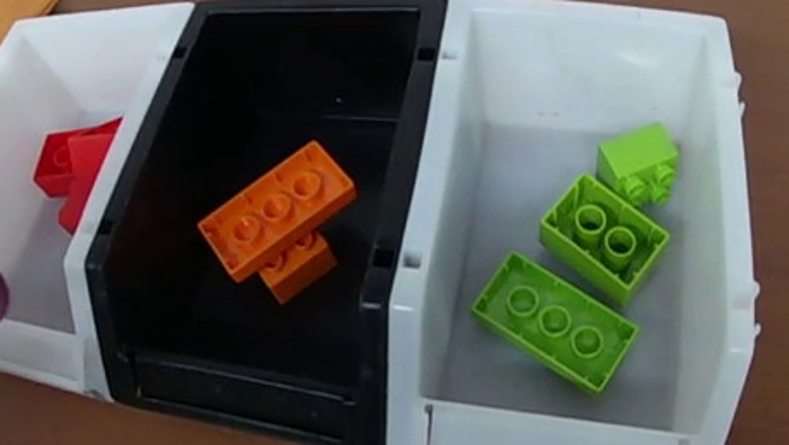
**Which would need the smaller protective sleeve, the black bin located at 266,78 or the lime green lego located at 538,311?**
the lime green lego

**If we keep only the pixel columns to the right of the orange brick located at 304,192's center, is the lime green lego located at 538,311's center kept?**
yes

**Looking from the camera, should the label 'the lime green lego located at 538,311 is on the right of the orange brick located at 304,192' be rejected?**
no

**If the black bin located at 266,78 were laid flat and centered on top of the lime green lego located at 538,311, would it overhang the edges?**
yes

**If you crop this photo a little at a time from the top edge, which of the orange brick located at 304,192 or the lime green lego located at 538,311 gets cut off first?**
the orange brick

